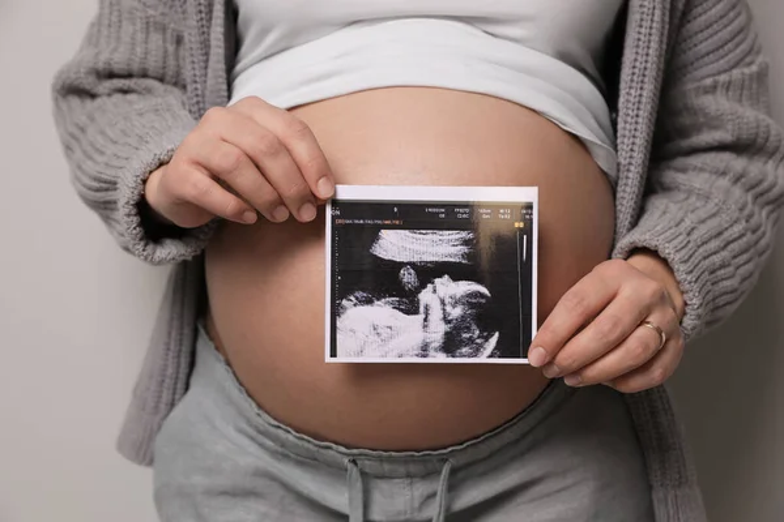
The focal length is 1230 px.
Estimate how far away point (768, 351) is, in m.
1.123
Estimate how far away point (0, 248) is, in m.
1.114
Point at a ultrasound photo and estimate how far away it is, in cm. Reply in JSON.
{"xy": [427, 282], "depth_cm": 78.9}
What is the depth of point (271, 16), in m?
0.883
